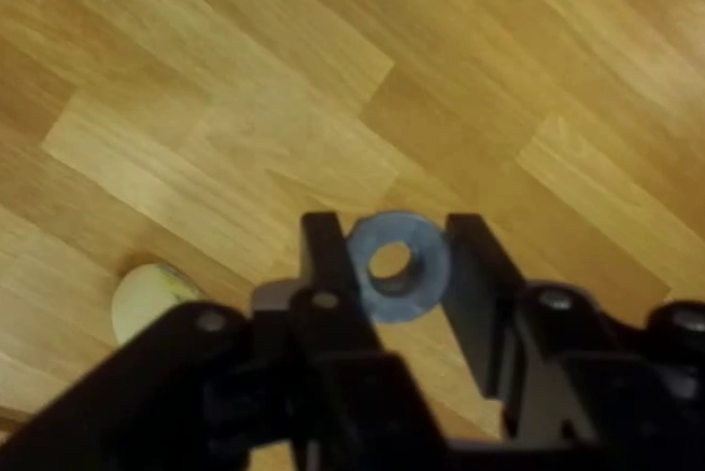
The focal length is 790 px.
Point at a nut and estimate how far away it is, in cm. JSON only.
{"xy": [433, 268], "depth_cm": 16.7}
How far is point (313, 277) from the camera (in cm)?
14.1
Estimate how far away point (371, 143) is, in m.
0.331
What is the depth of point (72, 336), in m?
0.322
